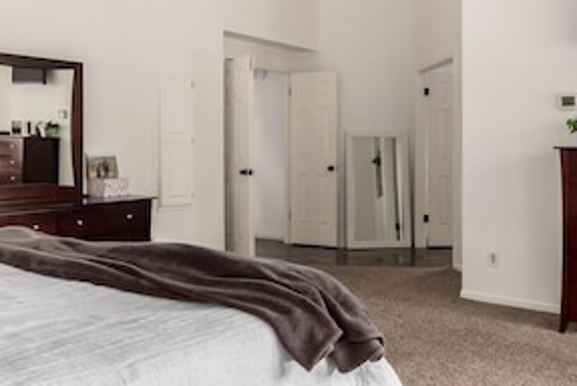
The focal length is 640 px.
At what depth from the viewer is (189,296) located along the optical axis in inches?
74.5

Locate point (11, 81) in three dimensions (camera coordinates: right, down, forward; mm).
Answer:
(-1932, -802, 4685)

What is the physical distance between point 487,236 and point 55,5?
367 centimetres

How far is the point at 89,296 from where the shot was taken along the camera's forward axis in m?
2.02

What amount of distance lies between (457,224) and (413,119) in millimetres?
1630

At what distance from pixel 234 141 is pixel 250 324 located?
16.0ft

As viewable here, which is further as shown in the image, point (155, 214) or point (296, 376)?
point (155, 214)

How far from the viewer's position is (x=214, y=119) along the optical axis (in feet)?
19.9

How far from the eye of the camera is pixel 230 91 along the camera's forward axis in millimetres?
6488

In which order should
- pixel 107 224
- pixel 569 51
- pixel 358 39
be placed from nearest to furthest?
1. pixel 569 51
2. pixel 107 224
3. pixel 358 39

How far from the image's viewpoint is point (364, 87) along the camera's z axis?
24.0 feet

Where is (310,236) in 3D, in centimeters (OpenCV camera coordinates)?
(28, 48, 760)

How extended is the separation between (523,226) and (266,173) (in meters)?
4.44

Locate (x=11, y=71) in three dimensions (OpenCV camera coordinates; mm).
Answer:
(-1934, -874, 4682)

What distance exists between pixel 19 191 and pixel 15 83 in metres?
0.77

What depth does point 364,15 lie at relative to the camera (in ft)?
23.7

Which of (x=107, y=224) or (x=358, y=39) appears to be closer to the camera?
(x=107, y=224)

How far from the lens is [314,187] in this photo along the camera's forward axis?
7.49 m

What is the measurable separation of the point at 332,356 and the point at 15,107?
3.69 metres

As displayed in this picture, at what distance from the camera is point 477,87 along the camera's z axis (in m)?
4.64

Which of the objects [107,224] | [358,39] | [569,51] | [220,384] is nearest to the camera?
[220,384]

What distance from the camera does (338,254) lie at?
7.06m

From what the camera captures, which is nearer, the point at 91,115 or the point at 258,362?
the point at 258,362
